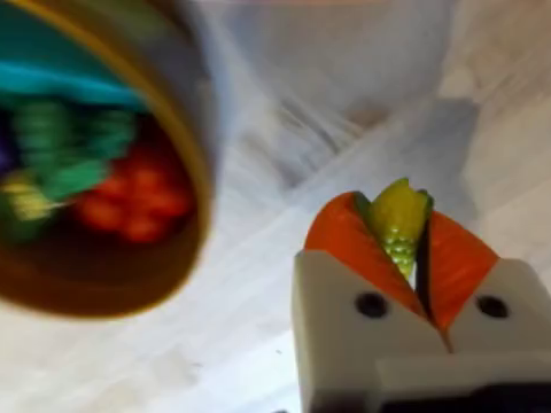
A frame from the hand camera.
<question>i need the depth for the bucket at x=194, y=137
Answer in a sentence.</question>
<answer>The bucket at x=194, y=137 has a depth from the camera of 148 mm.</answer>
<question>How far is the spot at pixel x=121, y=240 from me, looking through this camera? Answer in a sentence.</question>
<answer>In camera coordinates, the spot at pixel x=121, y=240 has a depth of 213 mm.</answer>
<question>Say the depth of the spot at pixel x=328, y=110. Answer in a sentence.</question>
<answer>The scene depth at the spot at pixel x=328, y=110 is 236 mm.</answer>
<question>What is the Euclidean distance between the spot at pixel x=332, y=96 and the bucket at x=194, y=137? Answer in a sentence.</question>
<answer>The distance from the spot at pixel x=332, y=96 to the bucket at x=194, y=137 is 109 mm.</answer>
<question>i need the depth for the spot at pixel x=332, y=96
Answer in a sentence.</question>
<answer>The distance between the lens and the spot at pixel x=332, y=96 is 232 mm.</answer>
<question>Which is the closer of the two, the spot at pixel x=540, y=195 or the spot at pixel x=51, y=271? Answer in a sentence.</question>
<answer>The spot at pixel x=540, y=195 and the spot at pixel x=51, y=271 differ in depth, and the closer of them is the spot at pixel x=51, y=271.</answer>
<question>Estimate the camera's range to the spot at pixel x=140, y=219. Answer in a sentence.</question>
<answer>Looking through the camera, the spot at pixel x=140, y=219 is about 200 mm away.</answer>
